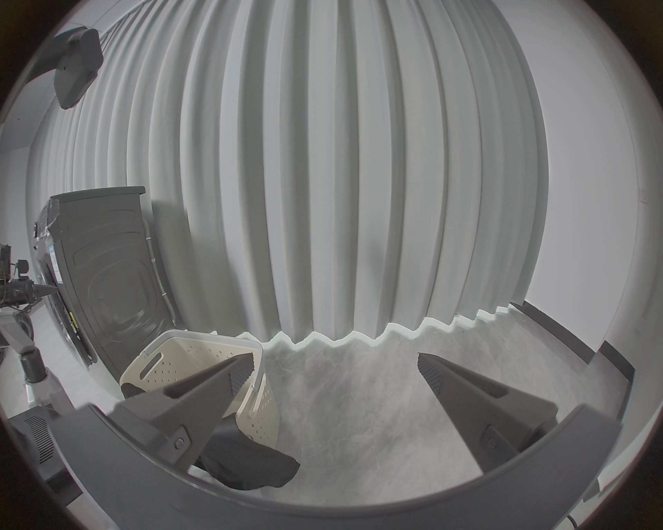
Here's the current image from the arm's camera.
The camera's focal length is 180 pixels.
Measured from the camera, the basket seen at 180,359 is 0.447 m away.
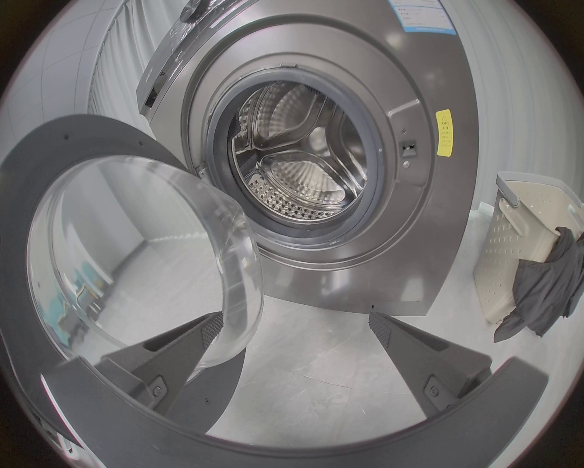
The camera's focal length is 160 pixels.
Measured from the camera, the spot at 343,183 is 0.509 m away.
